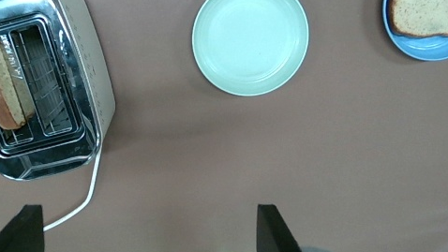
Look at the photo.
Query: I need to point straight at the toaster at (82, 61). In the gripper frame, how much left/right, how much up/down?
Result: 10.5 centimeters left; 5.4 centimeters up.
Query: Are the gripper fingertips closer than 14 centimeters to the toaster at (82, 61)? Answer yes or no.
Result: No.
